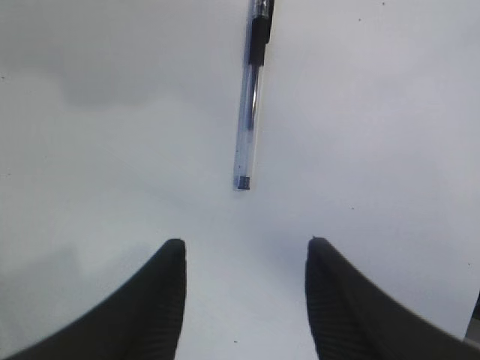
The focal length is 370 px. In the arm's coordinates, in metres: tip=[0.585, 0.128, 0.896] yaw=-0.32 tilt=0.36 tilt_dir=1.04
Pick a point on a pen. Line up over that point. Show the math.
Pen: pixel (251, 98)
Spot straight below the gripper: (229, 213)
Offset right in the picture ~ 0.014 m
Offset up in the picture ~ 0.076 m
Picture right, in the arm's axes = (cos(yaw), sin(yaw)) = (cos(-0.32), sin(-0.32)) = (0.949, -0.315)
Picture up, in the arm's axes = (-sin(yaw), cos(yaw)) = (0.315, 0.949)
Move = offset right * picture right + offset up * picture up = 0.014 * (0.949, -0.315) + 0.076 * (0.315, 0.949) = (0.037, 0.068) m
Goal = tip + move = (0.585, 0.128) + (0.037, 0.068) = (0.622, 0.196) m
Distance to move = sqrt(0.037**2 + 0.068**2) = 0.077 m
Lined up before moving (within 0.02 m)? 0.077 >= 0.02, so no
